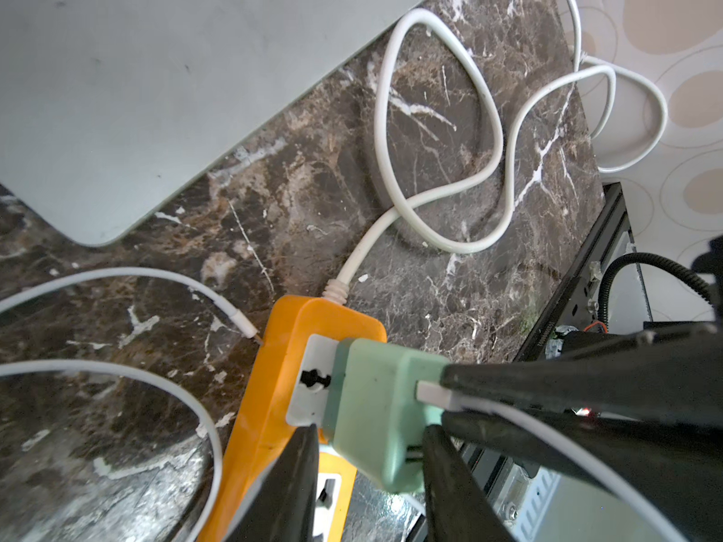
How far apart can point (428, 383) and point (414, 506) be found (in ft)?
0.47

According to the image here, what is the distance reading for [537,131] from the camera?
0.31 meters

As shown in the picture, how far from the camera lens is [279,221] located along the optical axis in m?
0.15

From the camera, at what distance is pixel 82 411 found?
108 millimetres

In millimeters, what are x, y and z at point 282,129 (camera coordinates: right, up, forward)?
(-40, 67, 154)

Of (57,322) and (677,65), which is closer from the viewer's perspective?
(57,322)

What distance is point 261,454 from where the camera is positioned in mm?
113

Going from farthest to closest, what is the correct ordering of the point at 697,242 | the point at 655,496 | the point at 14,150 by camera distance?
the point at 697,242 > the point at 14,150 > the point at 655,496

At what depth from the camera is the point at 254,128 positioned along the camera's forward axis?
0.13 metres

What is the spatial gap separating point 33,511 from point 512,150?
34.4 centimetres

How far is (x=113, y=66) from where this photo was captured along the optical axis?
10.6 centimetres

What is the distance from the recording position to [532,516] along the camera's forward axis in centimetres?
26.1

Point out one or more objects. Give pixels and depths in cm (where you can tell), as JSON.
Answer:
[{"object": "mint-green charger", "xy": [378, 412], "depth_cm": 9.8}, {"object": "orange strip", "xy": [275, 375], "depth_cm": 11.8}, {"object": "thin white cable", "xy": [562, 437]}]

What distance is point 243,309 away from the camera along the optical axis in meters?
0.14

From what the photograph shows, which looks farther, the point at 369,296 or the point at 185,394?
the point at 369,296

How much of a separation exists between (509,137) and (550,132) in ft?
0.29

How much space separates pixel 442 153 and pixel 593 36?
359mm

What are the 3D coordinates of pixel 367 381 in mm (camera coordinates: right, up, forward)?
(2, -36, 106)
